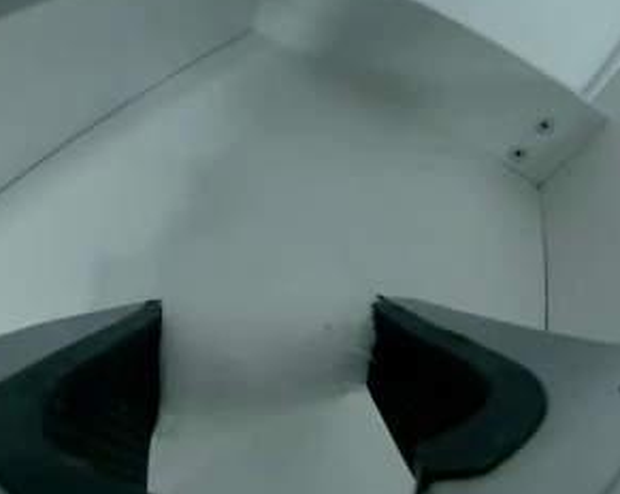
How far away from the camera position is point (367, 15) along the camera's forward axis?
19.2 centimetres

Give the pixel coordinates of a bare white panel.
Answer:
(290, 175)

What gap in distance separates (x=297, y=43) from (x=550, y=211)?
0.249 metres

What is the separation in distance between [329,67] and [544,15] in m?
0.437

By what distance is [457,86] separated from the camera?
0.215 meters

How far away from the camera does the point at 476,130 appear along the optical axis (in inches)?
9.40

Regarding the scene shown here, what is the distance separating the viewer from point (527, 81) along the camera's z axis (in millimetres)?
196

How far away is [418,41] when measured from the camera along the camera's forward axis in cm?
19.7

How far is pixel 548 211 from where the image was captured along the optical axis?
24.2 cm

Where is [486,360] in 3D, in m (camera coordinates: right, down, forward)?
(0.034, 0.023, 0.062)

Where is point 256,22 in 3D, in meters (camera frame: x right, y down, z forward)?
(-0.040, -0.182, 0.217)

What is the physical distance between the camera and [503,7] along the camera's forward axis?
386 millimetres

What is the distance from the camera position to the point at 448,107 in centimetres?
23.1
